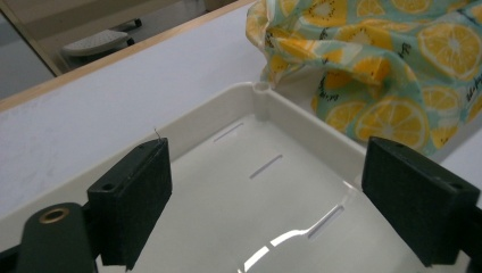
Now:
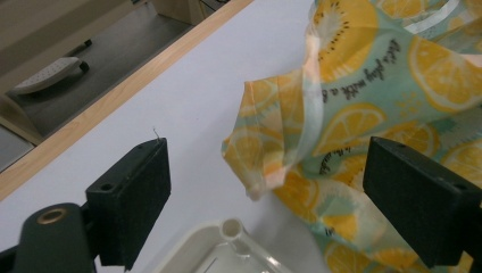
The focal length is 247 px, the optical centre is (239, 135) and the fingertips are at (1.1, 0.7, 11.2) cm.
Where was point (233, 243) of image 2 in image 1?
[260, 101]
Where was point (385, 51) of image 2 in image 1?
out of view
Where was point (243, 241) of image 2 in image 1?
[271, 95]
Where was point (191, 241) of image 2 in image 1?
[228, 96]
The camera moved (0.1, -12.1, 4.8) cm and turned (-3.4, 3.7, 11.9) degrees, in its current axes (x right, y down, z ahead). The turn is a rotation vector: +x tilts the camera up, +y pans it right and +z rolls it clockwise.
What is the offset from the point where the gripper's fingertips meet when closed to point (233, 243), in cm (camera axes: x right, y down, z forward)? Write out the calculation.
In image 1: (260, 101)
Lens distortion: small
Corrected for the turn = (260, 101) rotated by (3.4, -3.7, -11.9) degrees = (235, 84)
Shift in y = 84 - 243 = -159 px
Pixels from centre = 84 - 135 = -51 px
Depth = (focal length · move down - pixels from centre · move ahead) / shift = (247 · (-12.1) - (-51) · 4.8) / (-159) = (-2988.7 - (-244.8)) / (-159) = -2743.9 / (-159) = 17.3 cm
Right of the camera = (x - centre x) · depth / focal length = (233 - 239) · 17.3 / 247 = -0.4 cm
Down from the camera = (y - centre y) · depth / focal length = (243 - 135) · 17.3 / 247 = 7.6 cm
From the fingertips = (right, down, depth) - fingertips = (-0.4, 7.6, 17.3) - (1.1, 0.7, 11.2) = (-1.5, 6.9, 6.1) cm
Would closing now pinch that exact spot? no
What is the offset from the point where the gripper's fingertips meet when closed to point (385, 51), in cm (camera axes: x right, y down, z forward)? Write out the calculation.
In image 1: out of view, so can't triangulate
Depth ≈ 13.8 cm
Right of the camera ≈ 8.3 cm
Down from the camera ≈ -4.8 cm
From the fingertips = (right, down, depth) - fingertips = (8.3, -4.8, 13.8) - (1.1, 0.7, 11.2) = (7.2, -5.5, 2.6) cm
Would closing now pinch that exact spot? no
